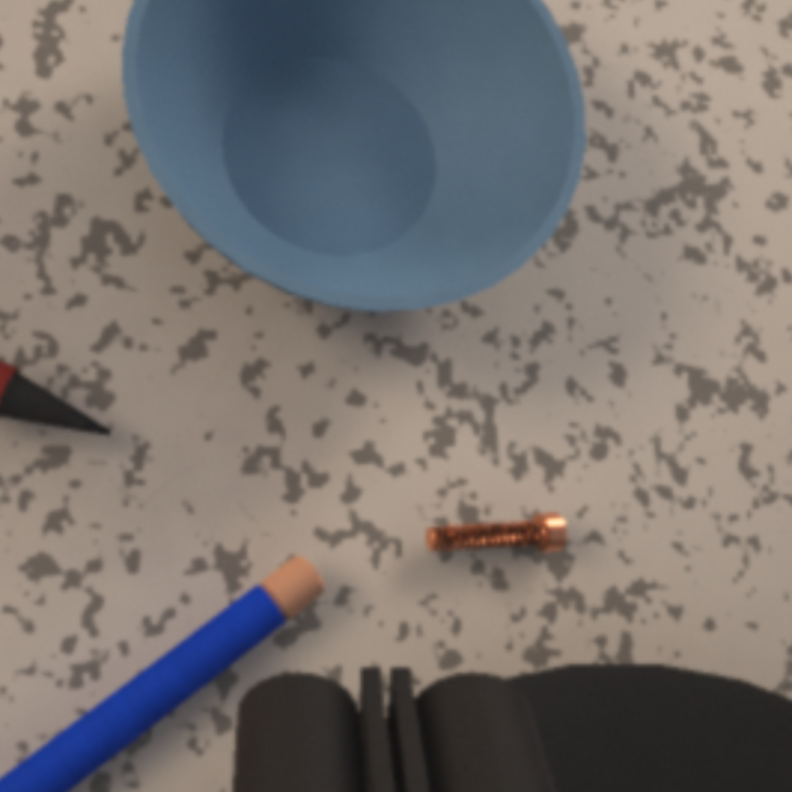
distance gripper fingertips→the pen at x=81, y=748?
Approx. 10.4 centimeters
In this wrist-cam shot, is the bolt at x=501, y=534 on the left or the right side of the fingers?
Right
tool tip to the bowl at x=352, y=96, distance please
Approx. 18.5 centimeters
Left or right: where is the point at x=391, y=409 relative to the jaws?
Right
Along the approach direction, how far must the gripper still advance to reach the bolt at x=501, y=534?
Approx. 10.5 centimeters
